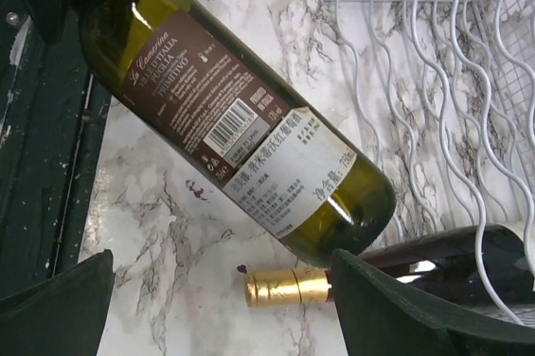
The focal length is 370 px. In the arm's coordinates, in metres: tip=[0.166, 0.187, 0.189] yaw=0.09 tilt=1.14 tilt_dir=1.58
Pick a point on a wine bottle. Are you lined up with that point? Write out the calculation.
Wine bottle: at (176, 67)
Where the gripper would land if lowered vertically: (191, 289)
Gap right in the picture ≈ -0.020 m
Gap up in the picture ≈ 0.100 m
Picture right, in the arm's axes = (cos(yaw), sin(yaw)) = (cos(0.09), sin(0.09)) = (0.996, 0.090)
Picture up, in the arm's axes = (-sin(yaw), cos(yaw)) = (-0.090, 0.996)
Move = gap right × picture right + gap up × picture up = -0.020 × (0.996, 0.090) + 0.100 × (-0.090, 0.996) = (-0.029, 0.098) m
Target = tip + move = (0.166, 0.187) + (-0.029, 0.098) = (0.137, 0.285) m
Distance to move = √((-0.029)² + 0.098²) = 0.102 m
Lined up (within 0.02 m)? 0.102 ≥ 0.02, so no
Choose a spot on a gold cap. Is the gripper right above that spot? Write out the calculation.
Gold cap: at (292, 286)
Where the gripper would land if lowered vertically: (191, 289)
Gap right in the picture ≈ 0.074 m
Gap up in the picture ≈ -0.001 m
Picture right, in the arm's axes = (cos(yaw), sin(yaw)) = (cos(0.09), sin(0.09)) = (0.996, 0.090)
Picture up, in the arm's axes = (-sin(yaw), cos(yaw)) = (-0.090, 0.996)
Move = gap right × picture right + gap up × picture up = 0.074 × (0.996, 0.090) + (-0.001) × (-0.090, 0.996) = (0.074, 0.006) m
Target = tip + move = (0.166, 0.187) + (0.074, 0.006) = (0.240, 0.193) m
Distance to move = √(0.074² + 0.006²) = 0.074 m
Lined up (within 0.02 m)? 0.074 ≥ 0.02, so no
